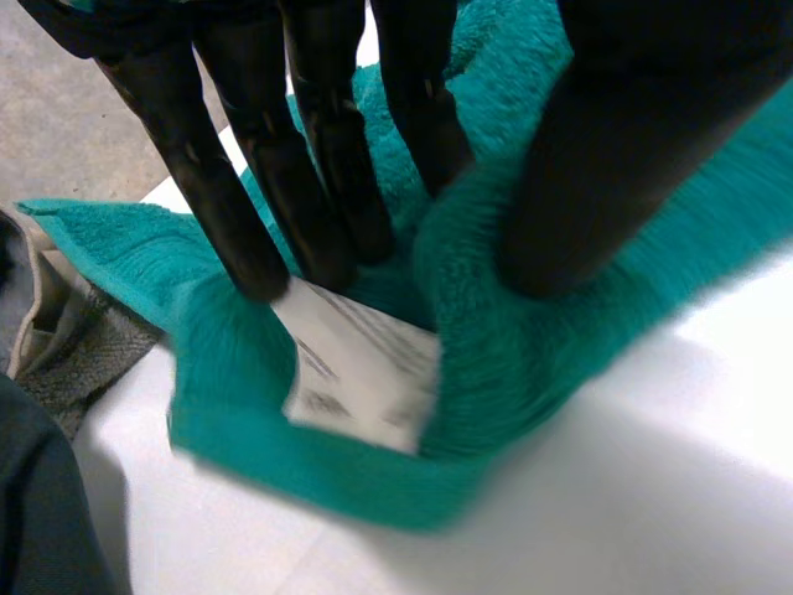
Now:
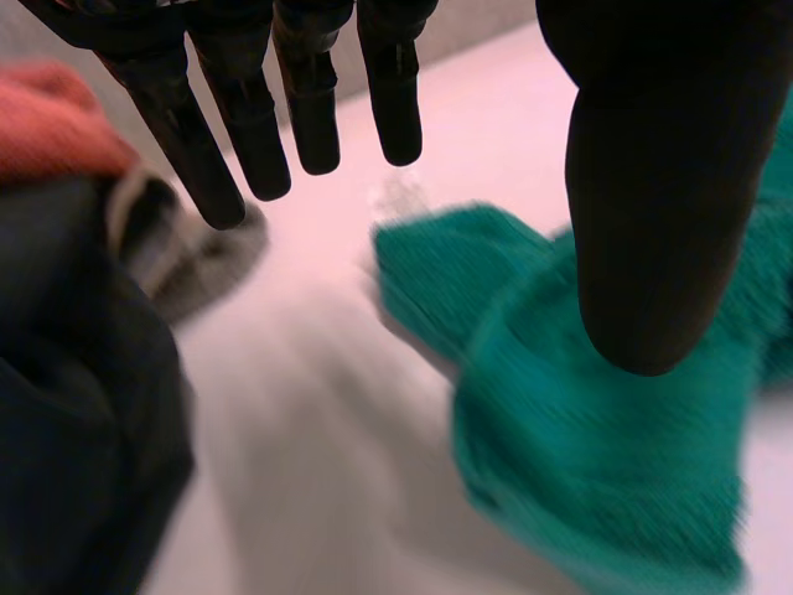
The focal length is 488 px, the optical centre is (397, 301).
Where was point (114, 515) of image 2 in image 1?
out of view
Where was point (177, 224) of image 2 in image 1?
[37, 262]
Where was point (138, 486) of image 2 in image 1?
out of view
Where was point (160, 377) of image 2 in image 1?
[30, 490]
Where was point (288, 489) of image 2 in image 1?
out of view
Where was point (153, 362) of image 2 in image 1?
[14, 470]
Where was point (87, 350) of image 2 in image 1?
out of view
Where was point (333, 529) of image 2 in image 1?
out of view
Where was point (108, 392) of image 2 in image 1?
out of view
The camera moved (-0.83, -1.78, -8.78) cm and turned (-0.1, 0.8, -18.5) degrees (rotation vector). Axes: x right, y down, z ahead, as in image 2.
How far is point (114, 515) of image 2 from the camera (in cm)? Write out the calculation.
Same point in image 1: out of view, so can't triangulate
Depth ≈ 18.2 cm
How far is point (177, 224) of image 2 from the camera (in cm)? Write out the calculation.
Same point in image 1: (37, 262)
Lens distortion: small
Without the rotation = (37, 262) rotated by (0.1, -0.8, 18.5) degrees = (58, 146)
Shift in x = 58 - 177 = -119 px
Pixels from centre = 58 - 397 = -339 px
Depth = (focal length · move right - pixels from centre · move ahead) / shift = (488 · (-0.83) - (-339) · (-8.78)) / (-119) = (-405.04 - 2976.42) / (-119) = -3381.46 / (-119) = 28.4 cm
